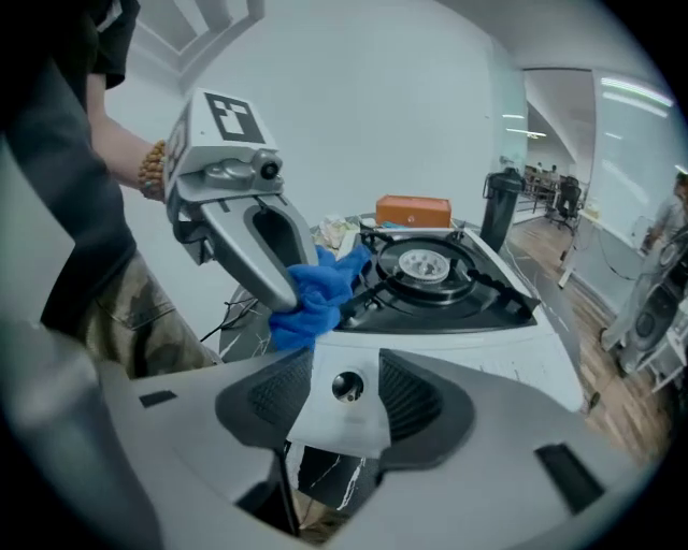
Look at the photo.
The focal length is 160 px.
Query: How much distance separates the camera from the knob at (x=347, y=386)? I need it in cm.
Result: Approx. 10 centimeters.
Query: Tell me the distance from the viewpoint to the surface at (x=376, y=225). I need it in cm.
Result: Approx. 56 centimeters.
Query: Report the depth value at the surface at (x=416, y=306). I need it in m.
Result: Approx. 0.16 meters.
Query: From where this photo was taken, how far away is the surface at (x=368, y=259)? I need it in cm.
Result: Approx. 21 centimeters.
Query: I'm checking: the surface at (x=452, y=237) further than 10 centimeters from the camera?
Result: Yes.
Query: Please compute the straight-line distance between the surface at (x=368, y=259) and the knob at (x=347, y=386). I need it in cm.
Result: Approx. 15 centimeters.
